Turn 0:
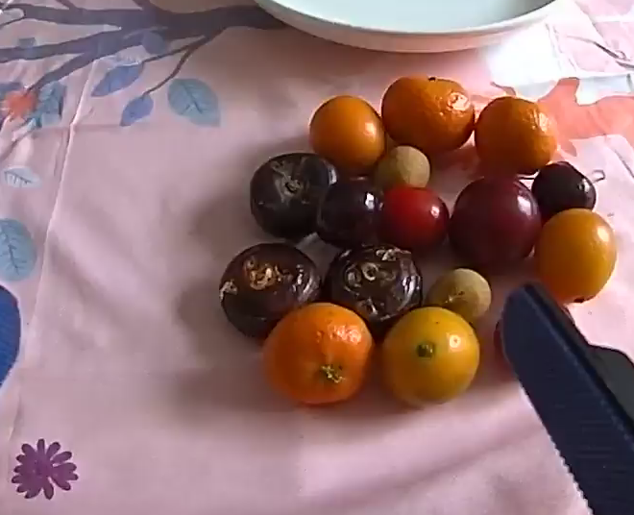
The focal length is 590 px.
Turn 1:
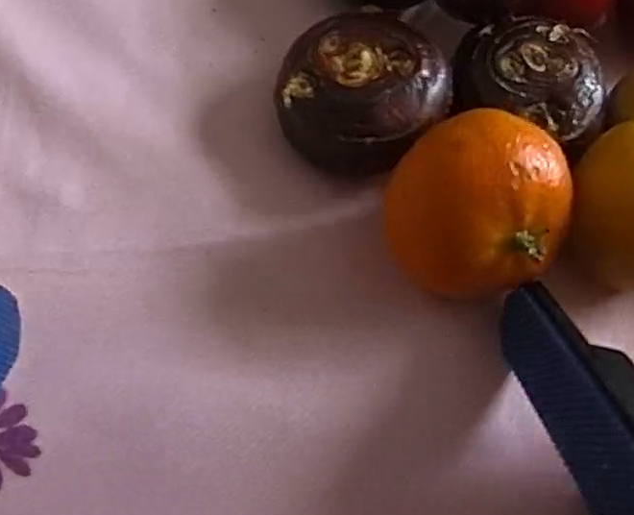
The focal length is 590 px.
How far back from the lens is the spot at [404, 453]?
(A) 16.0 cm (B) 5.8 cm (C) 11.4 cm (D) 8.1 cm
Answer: (C)
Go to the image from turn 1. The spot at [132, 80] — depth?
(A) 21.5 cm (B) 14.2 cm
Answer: (B)
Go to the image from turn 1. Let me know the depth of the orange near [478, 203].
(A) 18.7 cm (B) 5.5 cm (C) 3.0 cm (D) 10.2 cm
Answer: (D)
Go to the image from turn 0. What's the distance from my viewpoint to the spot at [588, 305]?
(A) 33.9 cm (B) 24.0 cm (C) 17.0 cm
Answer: (B)
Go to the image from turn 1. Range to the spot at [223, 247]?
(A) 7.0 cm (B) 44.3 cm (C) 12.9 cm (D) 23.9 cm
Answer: (C)
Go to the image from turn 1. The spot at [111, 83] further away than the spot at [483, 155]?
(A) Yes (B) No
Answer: (A)
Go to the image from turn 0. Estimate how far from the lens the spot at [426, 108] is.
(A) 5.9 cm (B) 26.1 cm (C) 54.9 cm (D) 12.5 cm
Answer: (B)
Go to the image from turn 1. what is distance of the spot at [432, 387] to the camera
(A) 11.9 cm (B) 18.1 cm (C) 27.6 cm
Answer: (A)
